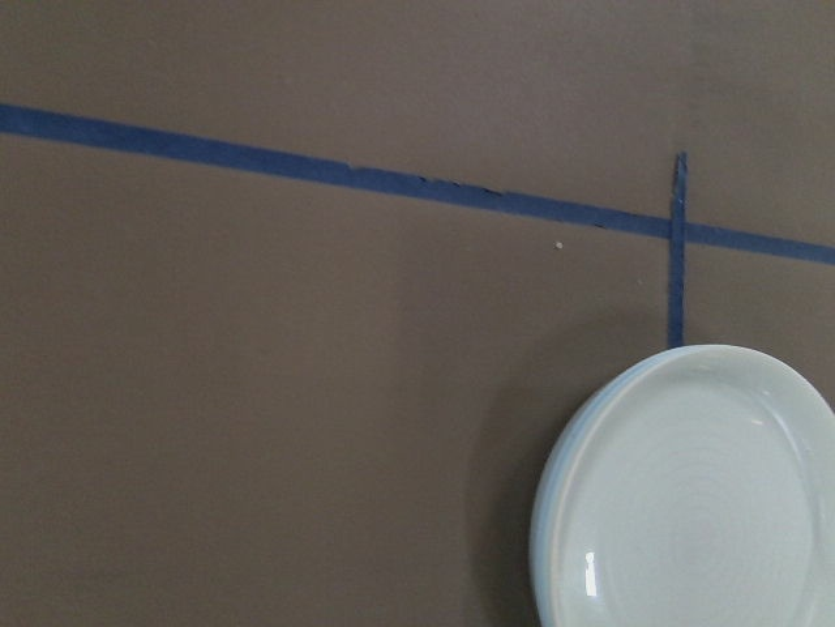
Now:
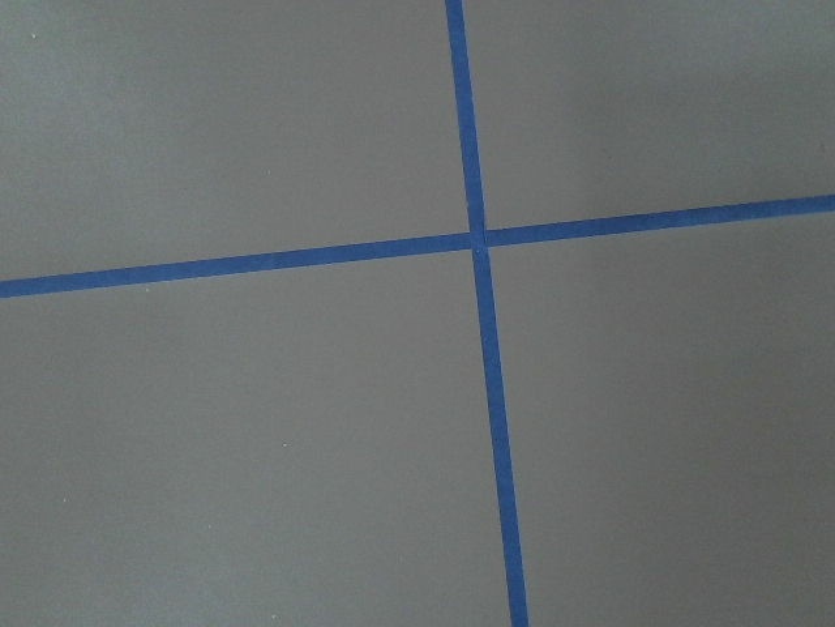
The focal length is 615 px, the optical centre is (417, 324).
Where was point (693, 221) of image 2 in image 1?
[23, 119]
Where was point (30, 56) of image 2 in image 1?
out of view
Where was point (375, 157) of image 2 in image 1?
out of view
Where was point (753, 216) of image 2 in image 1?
[135, 138]
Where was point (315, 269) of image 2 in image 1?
out of view
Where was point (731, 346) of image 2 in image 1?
[45, 342]
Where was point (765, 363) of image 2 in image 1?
[100, 379]
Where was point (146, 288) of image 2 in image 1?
out of view
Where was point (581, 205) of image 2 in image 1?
out of view
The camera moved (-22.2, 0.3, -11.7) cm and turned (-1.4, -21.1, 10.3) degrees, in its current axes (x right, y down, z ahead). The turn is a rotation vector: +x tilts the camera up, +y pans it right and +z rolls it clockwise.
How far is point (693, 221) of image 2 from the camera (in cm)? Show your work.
Match in image 1: (23, 119)
Lens distortion: small
With the camera's turn undone = (23, 119) rotated by (1.4, 21.1, -10.3) degrees = (263, 179)
Parallax in x = 263 - 693 = -430 px
Pixels from centre = 263 - 417 = -154 px
Depth = (focal length * move right - pixels from centre * move ahead) / parallax = (615 * (-22.2) - (-154) * (-11.7)) / (-430) = (-13653 - 1801.8) / (-430) = -15454.8 / (-430) = 35.9 cm
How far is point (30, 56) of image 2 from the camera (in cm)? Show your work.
Match in image 1: out of view, so can't triangulate
Depth: about 37.4 cm
